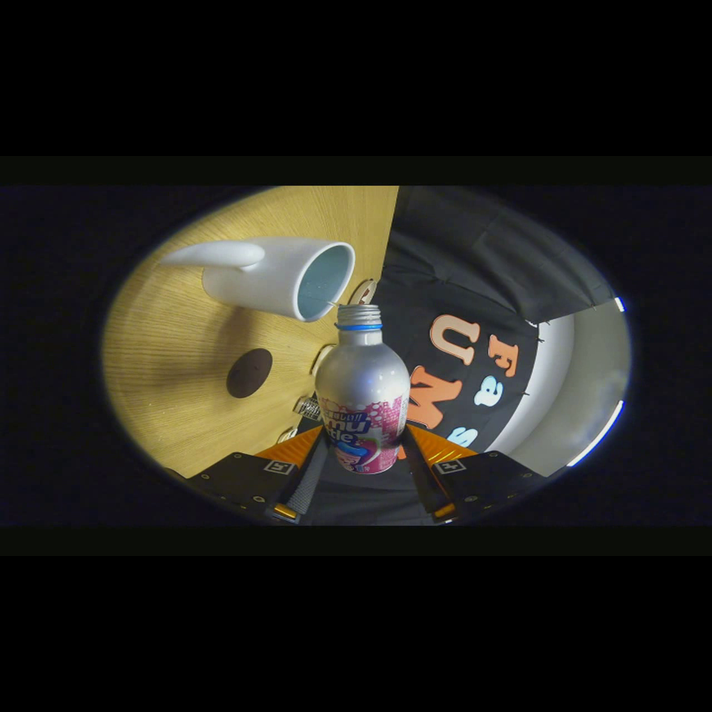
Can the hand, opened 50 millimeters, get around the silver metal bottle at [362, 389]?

no

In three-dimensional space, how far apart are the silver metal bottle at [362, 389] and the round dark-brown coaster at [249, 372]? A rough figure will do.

about 254 millimeters

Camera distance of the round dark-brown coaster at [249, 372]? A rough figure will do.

about 266 millimeters

